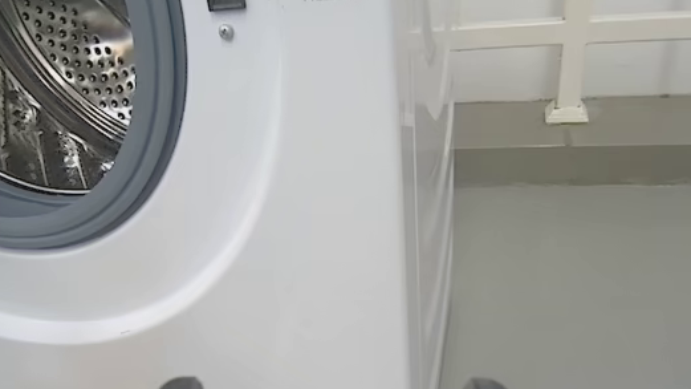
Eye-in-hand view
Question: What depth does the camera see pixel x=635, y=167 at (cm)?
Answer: roughly 105.0 cm

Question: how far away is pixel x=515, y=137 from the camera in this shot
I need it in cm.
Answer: roughly 110.0 cm

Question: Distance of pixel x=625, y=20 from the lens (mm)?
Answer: roughly 1080 mm

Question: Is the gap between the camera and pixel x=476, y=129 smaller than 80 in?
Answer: yep

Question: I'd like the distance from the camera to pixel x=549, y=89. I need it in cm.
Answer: roughly 120.0 cm

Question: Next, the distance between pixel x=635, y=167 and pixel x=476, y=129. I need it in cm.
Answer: roughly 25.4 cm

